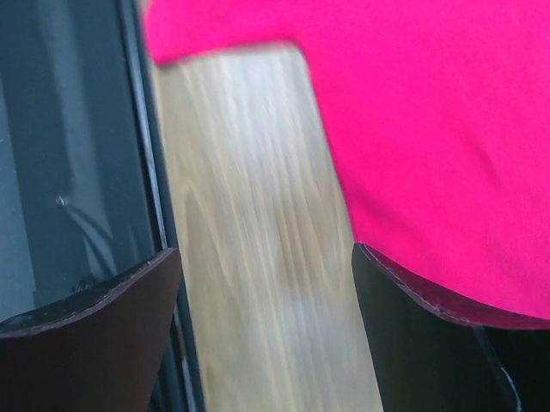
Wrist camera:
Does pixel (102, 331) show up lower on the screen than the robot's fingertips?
Yes.

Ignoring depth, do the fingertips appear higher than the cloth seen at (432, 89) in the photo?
No.

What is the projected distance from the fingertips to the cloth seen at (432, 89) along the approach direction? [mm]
Roughly 107 millimeters ahead of the tips.

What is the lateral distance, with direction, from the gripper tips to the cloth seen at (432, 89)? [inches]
I'd say 4.0 inches right.

